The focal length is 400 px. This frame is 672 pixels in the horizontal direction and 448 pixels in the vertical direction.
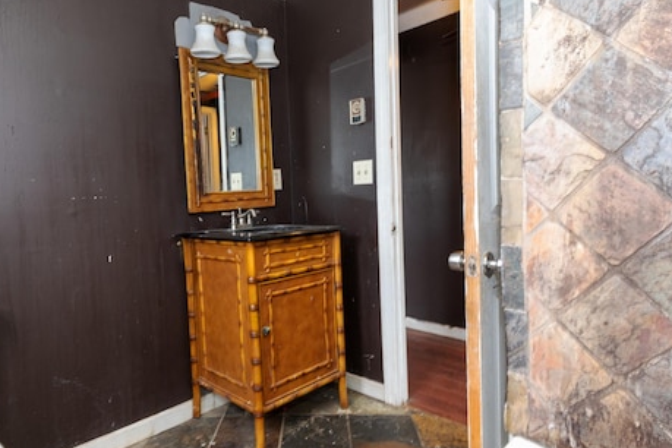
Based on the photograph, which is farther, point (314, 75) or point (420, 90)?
point (420, 90)

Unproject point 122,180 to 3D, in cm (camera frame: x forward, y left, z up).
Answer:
(168, 97, 19)

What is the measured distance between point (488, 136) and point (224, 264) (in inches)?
49.4

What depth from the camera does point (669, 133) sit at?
26.3 inches

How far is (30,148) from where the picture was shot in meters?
1.42

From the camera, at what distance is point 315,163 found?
7.68 ft

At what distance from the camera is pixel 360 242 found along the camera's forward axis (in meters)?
2.22

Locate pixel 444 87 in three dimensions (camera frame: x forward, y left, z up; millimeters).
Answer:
(3052, -768, 1010)

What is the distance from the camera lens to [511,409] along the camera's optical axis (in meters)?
0.88

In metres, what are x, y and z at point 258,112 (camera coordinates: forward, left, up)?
(2.24, 0.46, 0.64)

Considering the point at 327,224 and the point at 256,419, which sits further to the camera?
the point at 327,224

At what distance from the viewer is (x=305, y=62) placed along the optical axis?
2318 millimetres

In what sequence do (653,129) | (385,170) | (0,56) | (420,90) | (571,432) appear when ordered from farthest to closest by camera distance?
(420,90), (385,170), (0,56), (571,432), (653,129)

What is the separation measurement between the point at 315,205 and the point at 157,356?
3.83ft

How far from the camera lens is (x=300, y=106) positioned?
7.79 ft

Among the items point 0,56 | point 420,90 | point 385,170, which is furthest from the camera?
point 420,90

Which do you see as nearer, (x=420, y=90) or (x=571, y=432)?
(x=571, y=432)

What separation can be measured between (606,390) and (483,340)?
20cm

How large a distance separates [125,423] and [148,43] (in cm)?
176

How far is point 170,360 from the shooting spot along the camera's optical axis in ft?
6.15

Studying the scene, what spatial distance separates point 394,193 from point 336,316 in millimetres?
685

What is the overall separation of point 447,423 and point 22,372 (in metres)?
1.86

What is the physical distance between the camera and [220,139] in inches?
80.7
